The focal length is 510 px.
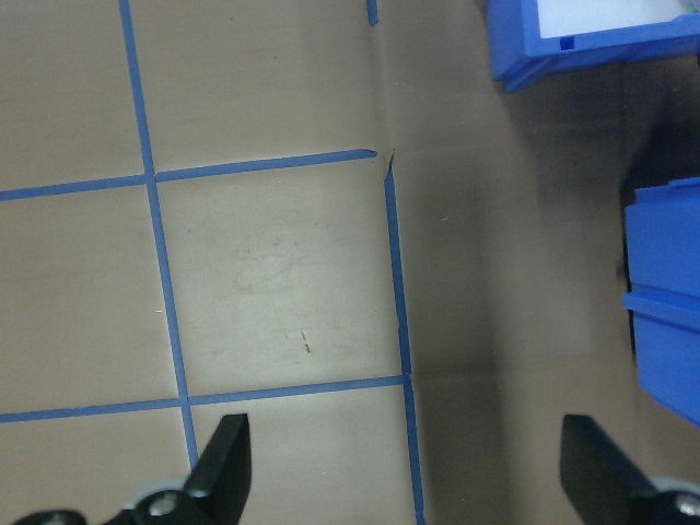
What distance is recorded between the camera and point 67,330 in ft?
1.766

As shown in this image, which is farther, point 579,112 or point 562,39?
point 579,112

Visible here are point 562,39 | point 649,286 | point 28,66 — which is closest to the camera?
point 562,39

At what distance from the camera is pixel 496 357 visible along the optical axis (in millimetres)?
532

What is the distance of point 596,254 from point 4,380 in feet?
2.105

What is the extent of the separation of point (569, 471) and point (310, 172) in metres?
0.418

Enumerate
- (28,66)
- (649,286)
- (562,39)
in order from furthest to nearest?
(28,66)
(649,286)
(562,39)

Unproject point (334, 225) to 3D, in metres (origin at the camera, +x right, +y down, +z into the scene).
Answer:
(-0.021, -0.038, 0.518)

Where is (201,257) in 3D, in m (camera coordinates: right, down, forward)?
(-0.159, -0.006, 0.525)

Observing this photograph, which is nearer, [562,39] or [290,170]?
[562,39]

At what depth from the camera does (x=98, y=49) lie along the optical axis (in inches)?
19.71

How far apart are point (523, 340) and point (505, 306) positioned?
41mm

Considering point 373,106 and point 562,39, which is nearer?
point 562,39

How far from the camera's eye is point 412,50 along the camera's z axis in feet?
1.624

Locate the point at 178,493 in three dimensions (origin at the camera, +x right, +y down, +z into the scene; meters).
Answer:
(-0.037, 0.049, 0.108)

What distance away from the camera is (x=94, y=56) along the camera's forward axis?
0.502 m

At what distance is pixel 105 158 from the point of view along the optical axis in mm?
515

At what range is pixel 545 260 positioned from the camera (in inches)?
20.41

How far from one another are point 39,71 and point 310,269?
33.5 cm

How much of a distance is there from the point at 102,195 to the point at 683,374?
56.4cm

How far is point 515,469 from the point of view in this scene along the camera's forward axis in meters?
0.547

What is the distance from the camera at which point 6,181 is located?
51.9cm

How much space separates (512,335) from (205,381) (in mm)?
329
